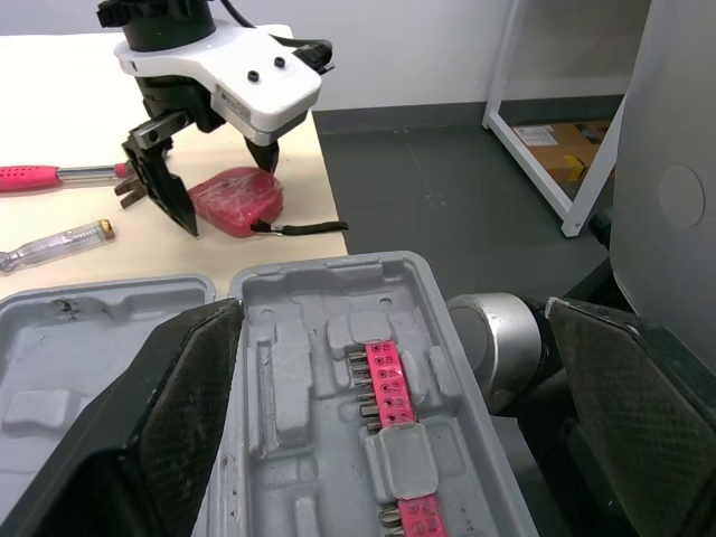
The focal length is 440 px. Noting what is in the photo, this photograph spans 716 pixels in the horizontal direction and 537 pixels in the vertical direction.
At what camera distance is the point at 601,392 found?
0.08 m

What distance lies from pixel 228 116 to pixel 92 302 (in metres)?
0.13

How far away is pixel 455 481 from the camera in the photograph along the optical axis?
20.1 centimetres

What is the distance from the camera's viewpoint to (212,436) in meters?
0.08

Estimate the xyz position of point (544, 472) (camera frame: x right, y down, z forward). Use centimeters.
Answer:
(11.0, 12.1, 26.4)

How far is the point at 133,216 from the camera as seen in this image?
0.33 m

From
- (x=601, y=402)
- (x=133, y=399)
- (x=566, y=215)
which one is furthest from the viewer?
(x=566, y=215)

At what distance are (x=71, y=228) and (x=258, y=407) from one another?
21.3 centimetres

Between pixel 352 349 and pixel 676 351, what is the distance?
0.18 meters

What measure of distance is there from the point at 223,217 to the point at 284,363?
126mm

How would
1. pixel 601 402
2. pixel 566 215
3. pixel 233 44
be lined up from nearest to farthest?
1. pixel 601 402
2. pixel 233 44
3. pixel 566 215

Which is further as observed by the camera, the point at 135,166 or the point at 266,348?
the point at 135,166

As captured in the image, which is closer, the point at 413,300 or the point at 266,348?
the point at 266,348

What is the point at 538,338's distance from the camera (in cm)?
31.5

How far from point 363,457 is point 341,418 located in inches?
0.81

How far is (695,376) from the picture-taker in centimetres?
6.4

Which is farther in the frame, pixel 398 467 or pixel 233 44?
pixel 233 44

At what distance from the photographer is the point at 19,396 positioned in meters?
0.21

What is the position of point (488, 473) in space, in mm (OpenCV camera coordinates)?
(58, 92, 199)

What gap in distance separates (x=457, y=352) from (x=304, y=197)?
175 mm

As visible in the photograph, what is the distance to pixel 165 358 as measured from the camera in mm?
69

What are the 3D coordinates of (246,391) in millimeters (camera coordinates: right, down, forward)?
(-54, 58, 212)

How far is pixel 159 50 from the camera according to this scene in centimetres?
22.5
